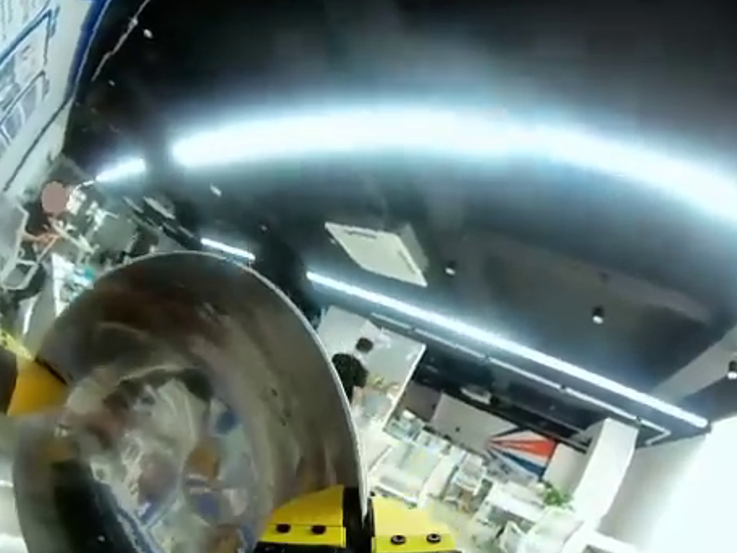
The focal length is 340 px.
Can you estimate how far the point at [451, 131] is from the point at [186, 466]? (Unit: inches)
93.8 in
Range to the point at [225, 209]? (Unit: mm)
4729 mm
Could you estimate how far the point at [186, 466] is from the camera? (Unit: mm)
129 mm
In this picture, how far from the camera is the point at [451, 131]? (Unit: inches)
84.6 in
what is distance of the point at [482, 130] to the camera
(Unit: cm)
201.5 cm
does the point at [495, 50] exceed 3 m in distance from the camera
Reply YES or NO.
NO
